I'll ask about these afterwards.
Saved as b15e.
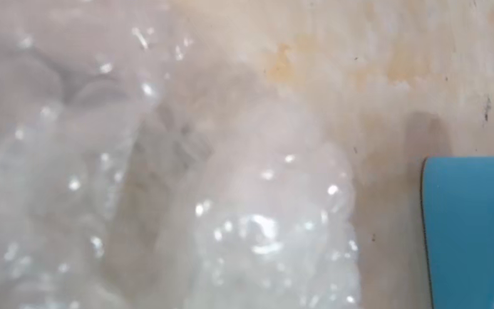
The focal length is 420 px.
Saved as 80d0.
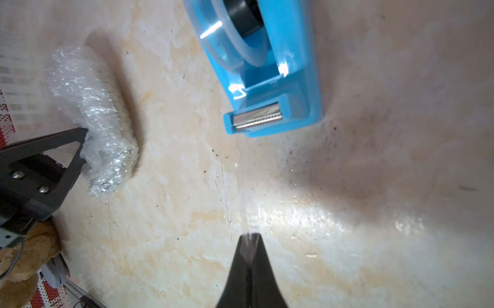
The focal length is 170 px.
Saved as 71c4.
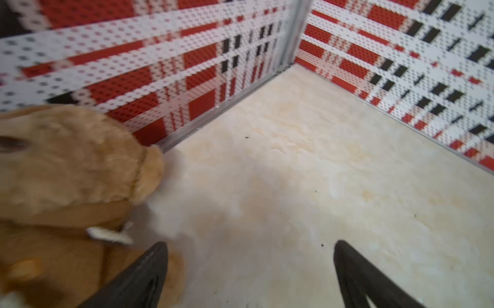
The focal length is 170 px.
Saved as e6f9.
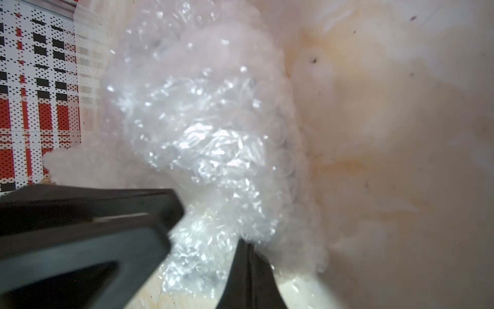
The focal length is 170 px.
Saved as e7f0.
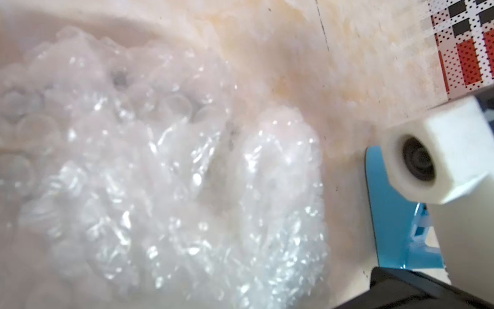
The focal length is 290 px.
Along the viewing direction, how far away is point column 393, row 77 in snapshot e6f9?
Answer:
The camera is separated from point column 393, row 77 in snapshot e6f9 by 69mm.
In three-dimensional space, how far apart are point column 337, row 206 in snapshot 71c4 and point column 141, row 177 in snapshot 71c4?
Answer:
The Euclidean distance from point column 337, row 206 in snapshot 71c4 to point column 141, row 177 in snapshot 71c4 measures 234mm.
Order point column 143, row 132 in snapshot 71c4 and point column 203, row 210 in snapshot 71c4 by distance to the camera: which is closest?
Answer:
Of point column 143, row 132 in snapshot 71c4 and point column 203, row 210 in snapshot 71c4, nearest the camera position is point column 203, row 210 in snapshot 71c4.
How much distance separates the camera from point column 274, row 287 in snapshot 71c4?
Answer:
Measured from the camera, point column 274, row 287 in snapshot 71c4 is 167mm away.
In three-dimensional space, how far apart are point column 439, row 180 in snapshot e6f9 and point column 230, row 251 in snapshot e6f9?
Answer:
The distance separating point column 439, row 180 in snapshot e6f9 and point column 230, row 251 in snapshot e6f9 is roughly 94mm.
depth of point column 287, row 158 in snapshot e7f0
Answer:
The estimated depth of point column 287, row 158 in snapshot e7f0 from the camera is 112mm.
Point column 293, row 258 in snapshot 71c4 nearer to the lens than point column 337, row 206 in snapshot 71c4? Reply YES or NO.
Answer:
YES.
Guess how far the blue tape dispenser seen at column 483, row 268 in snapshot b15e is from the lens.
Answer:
The scene depth at the blue tape dispenser seen at column 483, row 268 in snapshot b15e is 207mm.
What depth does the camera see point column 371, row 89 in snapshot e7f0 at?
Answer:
In camera coordinates, point column 371, row 89 in snapshot e7f0 has a depth of 304mm.
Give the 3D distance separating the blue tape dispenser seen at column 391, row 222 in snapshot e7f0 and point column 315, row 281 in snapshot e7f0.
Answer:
In the real scene, the blue tape dispenser seen at column 391, row 222 in snapshot e7f0 and point column 315, row 281 in snapshot e7f0 are separated by 158mm, point to point.
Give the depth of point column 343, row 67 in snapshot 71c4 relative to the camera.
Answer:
Point column 343, row 67 in snapshot 71c4 is at a depth of 449mm.
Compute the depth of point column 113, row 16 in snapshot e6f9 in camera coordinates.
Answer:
Along the camera's viewing axis, point column 113, row 16 in snapshot e6f9 is 286mm out.
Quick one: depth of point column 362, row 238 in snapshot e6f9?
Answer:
From the lens, point column 362, row 238 in snapshot e6f9 is about 78mm away.
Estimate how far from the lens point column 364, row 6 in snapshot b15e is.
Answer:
Relative to the camera, point column 364, row 6 in snapshot b15e sits at a depth of 204mm.
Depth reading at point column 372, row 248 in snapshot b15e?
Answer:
Point column 372, row 248 in snapshot b15e has a depth from the camera of 181mm.
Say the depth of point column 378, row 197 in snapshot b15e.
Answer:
Point column 378, row 197 in snapshot b15e is at a depth of 191mm.
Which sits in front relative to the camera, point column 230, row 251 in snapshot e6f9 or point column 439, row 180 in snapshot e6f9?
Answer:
Measured from the camera, the closer of point column 230, row 251 in snapshot e6f9 and point column 439, row 180 in snapshot e6f9 is point column 439, row 180 in snapshot e6f9.
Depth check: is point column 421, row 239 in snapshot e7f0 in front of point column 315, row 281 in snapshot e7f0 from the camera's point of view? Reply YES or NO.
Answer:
NO.
